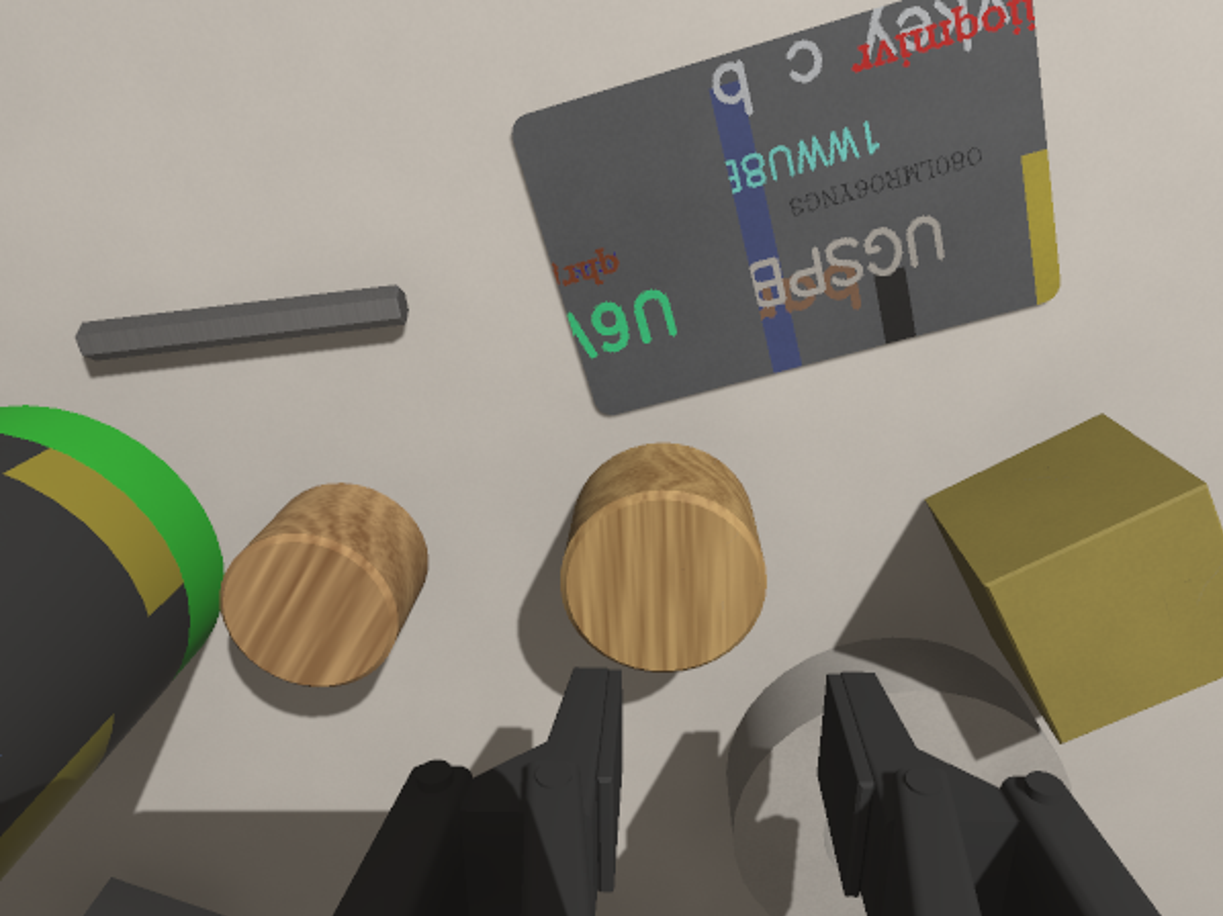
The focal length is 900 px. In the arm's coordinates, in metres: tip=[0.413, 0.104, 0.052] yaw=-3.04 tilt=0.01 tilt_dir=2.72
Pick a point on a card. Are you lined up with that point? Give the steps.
Card: pixel (798, 199)
Where the gripper would land: (715, 659)
Error right in the picture ~ 0.013 m
Error up in the picture ~ 0.076 m
Picture right, in the arm's axes = (cos(yaw), sin(yaw)) = (cos(-3.04), sin(-3.04)) = (-0.995, -0.101)
Picture up, in the arm's axes = (-sin(yaw), cos(yaw)) = (0.101, -0.995)
Move = error right * picture right + error up * picture up = 0.013 * (-0.995, -0.101) + 0.076 * (0.101, -0.995) = (-0.005, -0.077) m
Target = tip + move = (0.413, 0.104) + (-0.005, -0.077) = (0.408, 0.027) m
Length of the move = sqrt((-0.005)**2 + (-0.077)**2) = 0.077 m
Lined up (within 0.02 m)? 0.077 >= 0.02, so no
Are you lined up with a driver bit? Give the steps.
Driver bit: pixel (244, 324)
Where the gripper would land: (715, 659)
Error right in the picture ~ -0.083 m
Error up in the picture ~ 0.055 m
Picture right, in the arm's axes = (cos(yaw), sin(yaw)) = (cos(-3.04), sin(-3.04)) = (-0.995, -0.101)
Picture up, in the arm's axes = (-sin(yaw), cos(yaw)) = (0.101, -0.995)
Move = error right * picture right + error up * picture up = -0.083 * (-0.995, -0.101) + 0.055 * (0.101, -0.995) = (0.088, -0.046) m
Target = tip + move = (0.413, 0.104) + (0.088, -0.046) = (0.501, 0.058) m
Length of the move = sqrt(0.088**2 + (-0.046)**2) = 0.099 m
Lined up (within 0.02 m)? 0.099 >= 0.02, so no
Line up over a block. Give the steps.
Block: pixel (1099, 575)
Where the gripper would land: (715, 659)
Error right in the picture ~ 0.060 m
Error up in the picture ~ 0.023 m
Picture right, in the arm's axes = (cos(yaw), sin(yaw)) = (cos(-3.04), sin(-3.04)) = (-0.995, -0.101)
Picture up, in the arm's axes = (-sin(yaw), cos(yaw)) = (0.101, -0.995)
Move = error right * picture right + error up * picture up = 0.060 * (-0.995, -0.101) + 0.023 * (0.101, -0.995) = (-0.057, -0.029) m
Target = tip + move = (0.413, 0.104) + (-0.057, -0.029) = (0.356, 0.075) m
Length of the move = sqrt((-0.057)**2 + (-0.029)**2) = 0.064 m
Lined up already (within 0.02 m)? 0.064 >= 0.02, so no
